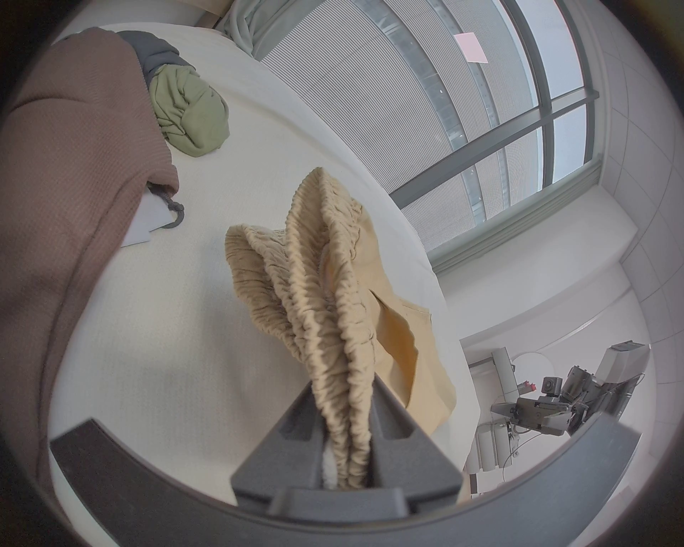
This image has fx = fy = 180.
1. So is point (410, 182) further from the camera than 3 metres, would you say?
nope
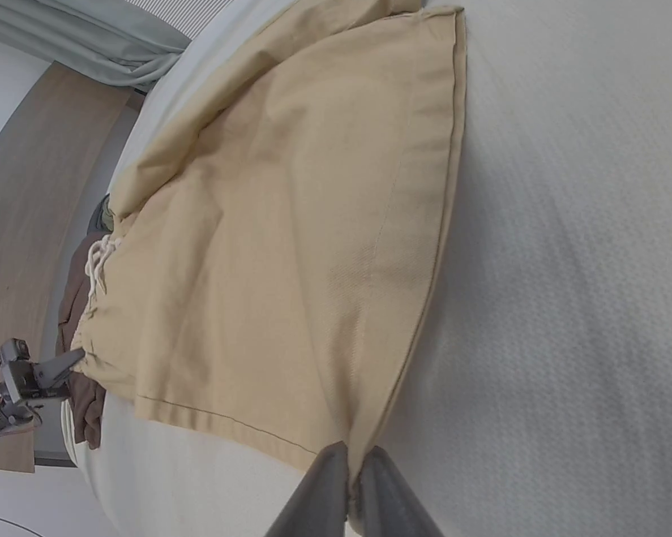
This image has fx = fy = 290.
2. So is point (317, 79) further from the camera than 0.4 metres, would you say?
nope
